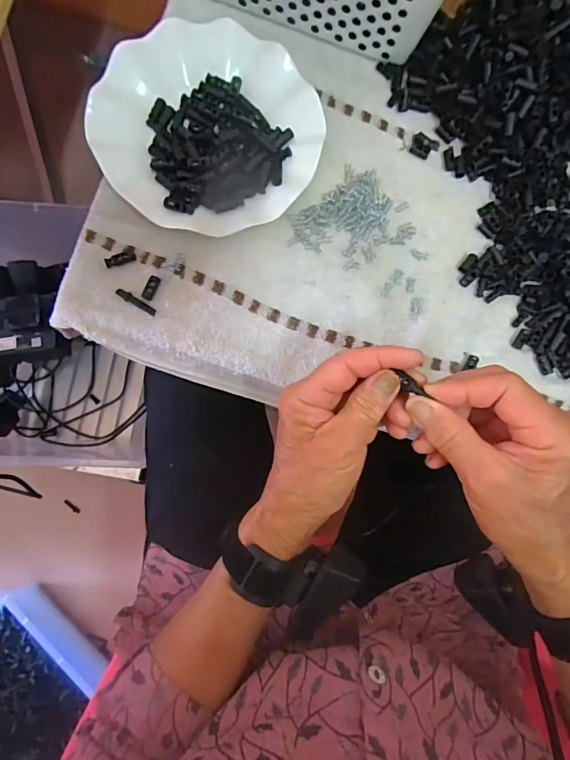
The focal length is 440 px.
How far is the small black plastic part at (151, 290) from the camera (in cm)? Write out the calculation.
Edge pixels: (156, 276), (145, 300)
Physical size ≈ 2.1 cm
Size in the image = √((156 - 145)² + (300 - 276)²) = 26 px
Distance from the camera = focal length · physical size / size in the image = 440 · 2.1 / 26 = 35.5 cm
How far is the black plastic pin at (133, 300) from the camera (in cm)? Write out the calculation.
Edge pixels: (116, 290), (156, 312)
Physical size ≈ 3.7 cm
Size in the image = √((156 - 116)² + (312 - 290)²) = 46 px
Distance from the camera = focal length · physical size / size in the image = 440 · 3.7 / 46 = 35.4 cm
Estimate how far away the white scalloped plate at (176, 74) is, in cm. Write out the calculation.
Edge pixels: (84, 127), (326, 127)
Physical size ≈ 20.2 cm
Size in the image = 326 - 84 = 242 px
Distance from the camera = focal length · physical size / size in the image = 440 · 20.2 / 242 = 36.7 cm
